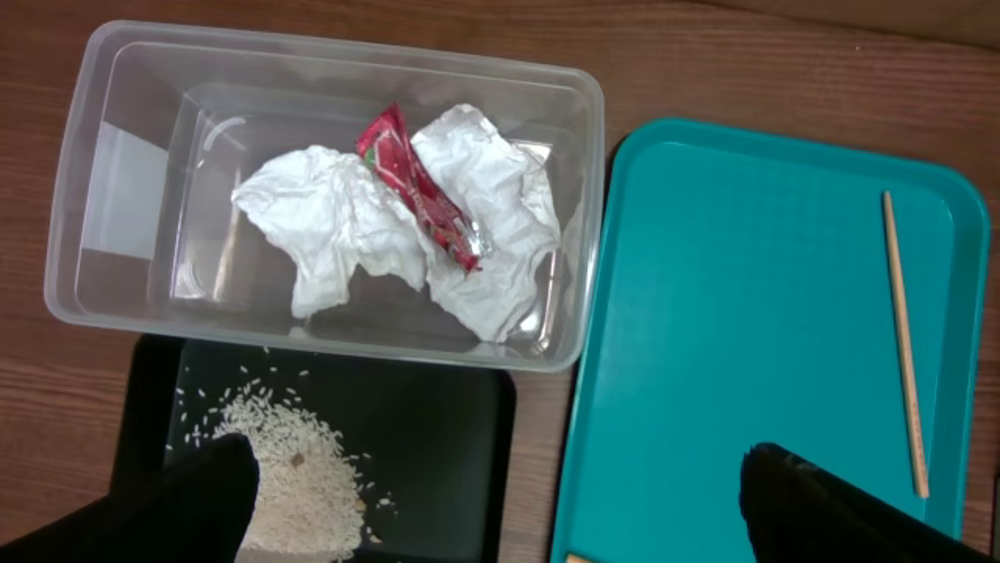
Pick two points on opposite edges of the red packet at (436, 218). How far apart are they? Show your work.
Real size ≈ 12.8 cm
Opposite edges: (373, 122), (471, 271)
Apparent size = √((471 - 373)² + (271 - 122)²) = 178 px
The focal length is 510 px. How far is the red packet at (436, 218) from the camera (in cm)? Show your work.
Distance from the camera = focal length · real size / apparent size = 510 · 12.8 / 178 = 36.7 cm
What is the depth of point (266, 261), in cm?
39.9
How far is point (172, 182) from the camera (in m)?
0.380
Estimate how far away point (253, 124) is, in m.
0.404
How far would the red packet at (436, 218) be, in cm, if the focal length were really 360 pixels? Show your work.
Distance from the camera = focal length · real size / apparent size = 360 · 12.8 / 178 = 25.9 cm
